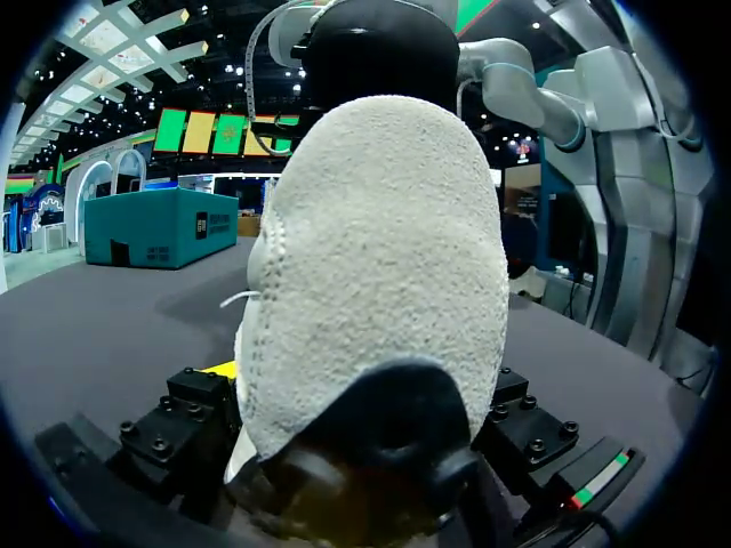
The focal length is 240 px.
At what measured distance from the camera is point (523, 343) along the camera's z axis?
195 mm

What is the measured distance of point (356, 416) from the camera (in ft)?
0.139

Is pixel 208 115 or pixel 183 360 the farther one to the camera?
pixel 208 115

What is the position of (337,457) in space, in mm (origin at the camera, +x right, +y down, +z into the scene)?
(-4, 39, 40)

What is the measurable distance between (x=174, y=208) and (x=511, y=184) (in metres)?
5.031

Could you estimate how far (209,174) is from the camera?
412.3cm

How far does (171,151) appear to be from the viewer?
371.5 cm

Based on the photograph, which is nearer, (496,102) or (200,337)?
(200,337)

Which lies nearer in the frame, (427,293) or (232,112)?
(427,293)

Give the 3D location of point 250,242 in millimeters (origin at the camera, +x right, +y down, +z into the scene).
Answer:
(-352, -101, 737)

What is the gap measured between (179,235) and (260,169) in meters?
4.824

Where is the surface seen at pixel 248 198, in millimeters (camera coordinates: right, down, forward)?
(-2166, -1493, 4286)

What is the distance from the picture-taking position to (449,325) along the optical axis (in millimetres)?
47

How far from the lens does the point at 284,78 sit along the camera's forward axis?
3.824 metres

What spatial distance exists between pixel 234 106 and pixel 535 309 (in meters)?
5.974

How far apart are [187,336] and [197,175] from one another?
557.6 centimetres

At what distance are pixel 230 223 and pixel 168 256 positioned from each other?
0.293m

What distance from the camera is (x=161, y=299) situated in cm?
21.0

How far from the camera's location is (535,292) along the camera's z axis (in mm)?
1712

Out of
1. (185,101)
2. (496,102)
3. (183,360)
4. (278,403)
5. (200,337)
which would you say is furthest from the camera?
(185,101)

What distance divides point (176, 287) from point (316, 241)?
12.38 inches

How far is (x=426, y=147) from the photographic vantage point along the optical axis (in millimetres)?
53

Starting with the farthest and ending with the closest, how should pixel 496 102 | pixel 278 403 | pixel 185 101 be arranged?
1. pixel 185 101
2. pixel 496 102
3. pixel 278 403
